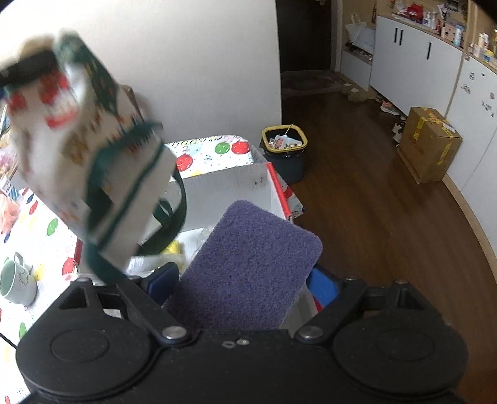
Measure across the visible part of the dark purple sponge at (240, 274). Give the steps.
True size ≈ 5.9 cm
Edge pixels: (199, 250), (292, 305)
Size in pixels = √((292 - 199)² + (305 - 250)²) = 108 px
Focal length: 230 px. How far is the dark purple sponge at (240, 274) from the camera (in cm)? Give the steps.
Distance from the camera = focal length × true size / size in pixels = 230 × 5.9 / 108 = 12.6 cm
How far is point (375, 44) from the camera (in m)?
1.50
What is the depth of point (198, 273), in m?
0.12
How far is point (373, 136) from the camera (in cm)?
161.0
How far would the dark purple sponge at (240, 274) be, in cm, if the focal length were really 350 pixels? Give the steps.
Distance from the camera = focal length × true size / size in pixels = 350 × 5.9 / 108 = 19.1 cm
